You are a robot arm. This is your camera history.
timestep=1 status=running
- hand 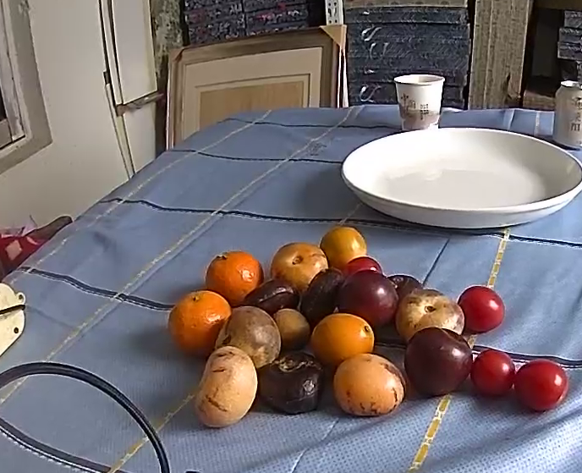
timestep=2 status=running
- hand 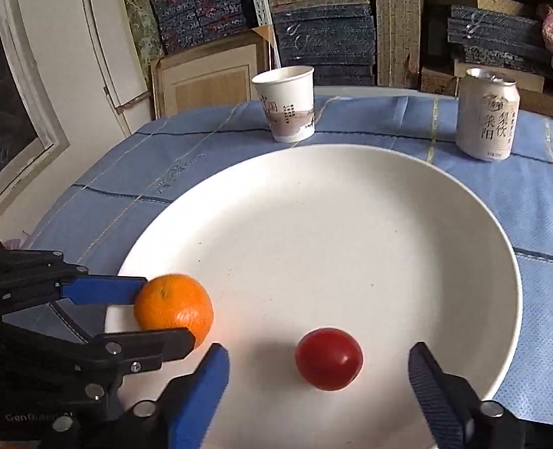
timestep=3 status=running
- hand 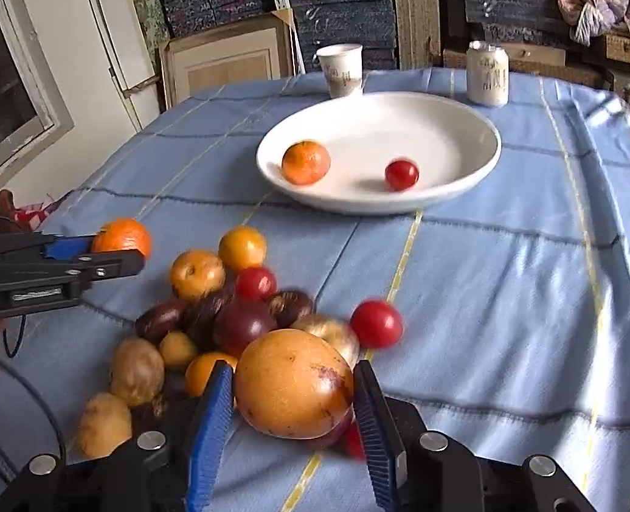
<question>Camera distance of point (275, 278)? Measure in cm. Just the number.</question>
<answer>26.8</answer>
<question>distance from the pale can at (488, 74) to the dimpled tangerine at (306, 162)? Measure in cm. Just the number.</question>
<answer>32.3</answer>
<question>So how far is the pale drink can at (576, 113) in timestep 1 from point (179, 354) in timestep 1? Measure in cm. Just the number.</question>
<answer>57.9</answer>
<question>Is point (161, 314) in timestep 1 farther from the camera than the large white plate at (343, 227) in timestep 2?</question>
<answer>Yep</answer>
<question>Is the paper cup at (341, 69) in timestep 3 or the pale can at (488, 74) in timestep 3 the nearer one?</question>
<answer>pale can</answer>
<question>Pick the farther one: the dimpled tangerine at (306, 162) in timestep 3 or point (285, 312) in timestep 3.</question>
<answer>dimpled tangerine at (306, 162) in timestep 3</answer>
